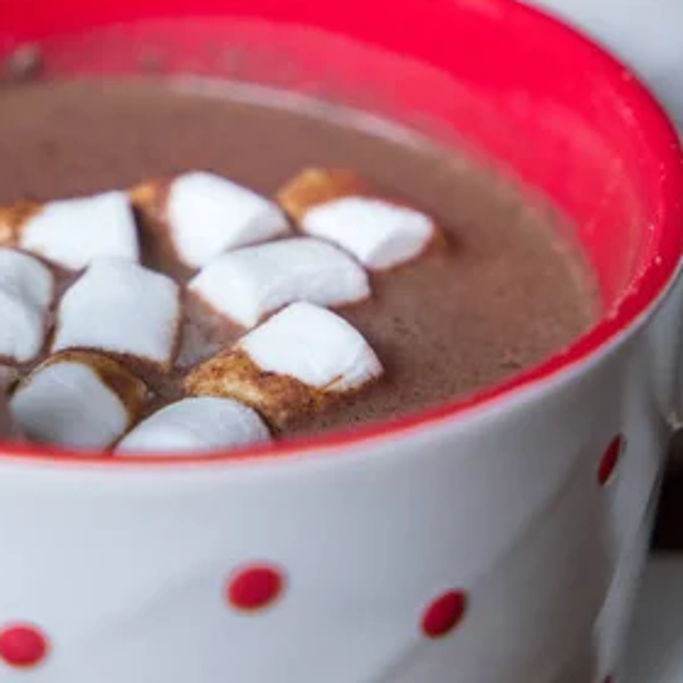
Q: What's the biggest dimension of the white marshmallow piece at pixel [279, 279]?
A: 0.7 inches.
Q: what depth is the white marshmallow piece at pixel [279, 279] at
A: 11.9 inches.
